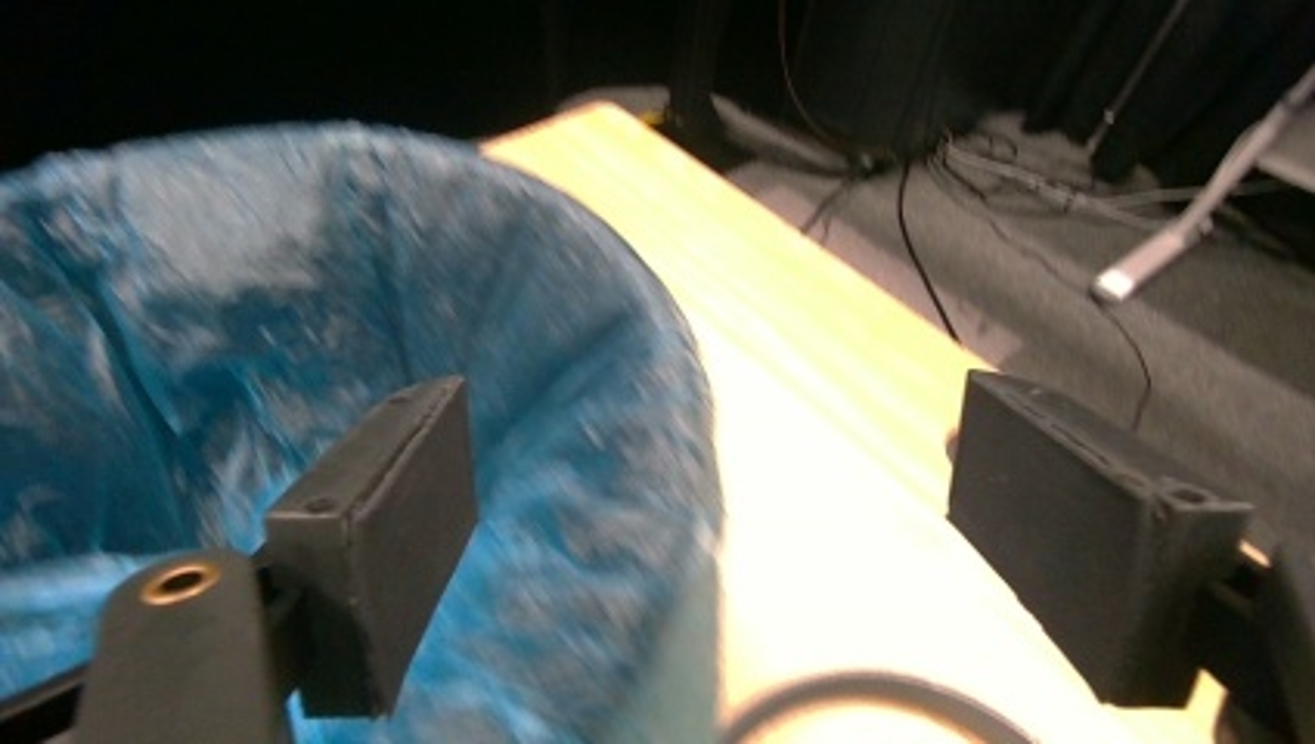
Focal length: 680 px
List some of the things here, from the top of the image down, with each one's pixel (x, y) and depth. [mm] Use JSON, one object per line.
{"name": "black cable", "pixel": [876, 156], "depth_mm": 1790}
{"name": "black cable", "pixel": [941, 168], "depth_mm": 1901}
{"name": "white metal leg", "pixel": [1121, 280], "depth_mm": 1604}
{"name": "trash bin", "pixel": [190, 323], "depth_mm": 226}
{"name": "black cable", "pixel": [944, 705], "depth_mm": 388}

